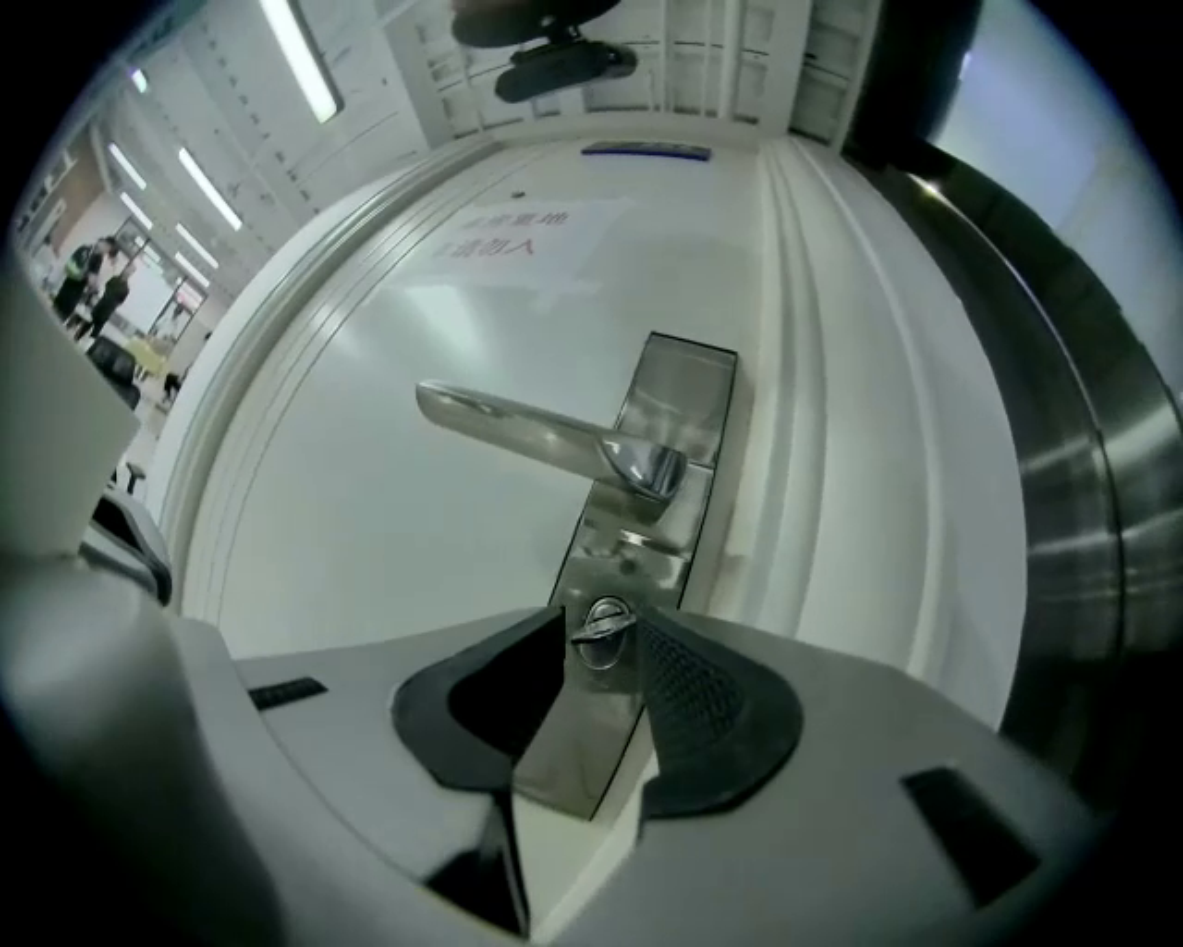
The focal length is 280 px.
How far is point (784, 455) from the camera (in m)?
0.130
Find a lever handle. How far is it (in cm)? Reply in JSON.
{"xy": [647, 468], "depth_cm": 10.1}
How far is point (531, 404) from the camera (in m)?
0.194
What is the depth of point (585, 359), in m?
0.202
